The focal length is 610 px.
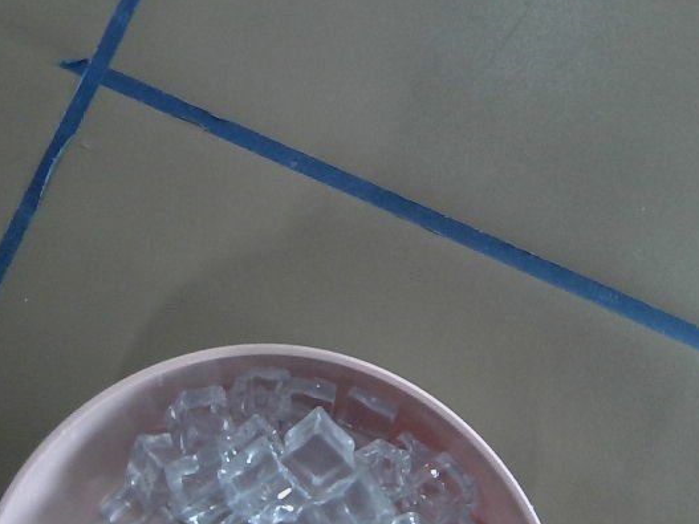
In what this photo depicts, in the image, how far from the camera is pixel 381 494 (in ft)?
0.76

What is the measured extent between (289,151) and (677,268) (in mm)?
200

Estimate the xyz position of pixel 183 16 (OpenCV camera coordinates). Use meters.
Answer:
(-0.086, -0.127, 0.320)

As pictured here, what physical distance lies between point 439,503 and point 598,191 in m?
0.17

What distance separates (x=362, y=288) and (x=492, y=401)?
0.08 metres

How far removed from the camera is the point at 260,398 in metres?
0.25

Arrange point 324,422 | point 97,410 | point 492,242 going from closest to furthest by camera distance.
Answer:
point 97,410 → point 324,422 → point 492,242

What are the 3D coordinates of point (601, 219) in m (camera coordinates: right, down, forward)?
(0.125, -0.021, 0.302)

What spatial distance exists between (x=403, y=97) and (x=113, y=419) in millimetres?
201

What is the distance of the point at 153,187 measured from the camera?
1.031 ft

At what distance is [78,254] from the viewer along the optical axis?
314 mm

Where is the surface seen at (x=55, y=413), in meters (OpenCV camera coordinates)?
(-0.148, 0.076, 0.309)

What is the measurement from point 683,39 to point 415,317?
195mm

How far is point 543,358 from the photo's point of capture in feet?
0.98

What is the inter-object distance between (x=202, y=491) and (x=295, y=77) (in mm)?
201

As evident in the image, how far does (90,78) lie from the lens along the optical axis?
32.0 cm

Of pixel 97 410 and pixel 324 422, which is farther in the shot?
pixel 324 422

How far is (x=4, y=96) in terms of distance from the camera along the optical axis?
0.32m

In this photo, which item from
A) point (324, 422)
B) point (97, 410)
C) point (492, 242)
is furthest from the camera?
point (492, 242)

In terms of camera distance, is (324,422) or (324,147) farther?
(324,147)

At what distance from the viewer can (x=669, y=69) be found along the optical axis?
306 mm

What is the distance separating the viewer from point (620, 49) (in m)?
0.31

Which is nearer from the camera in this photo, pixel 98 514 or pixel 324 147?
pixel 98 514
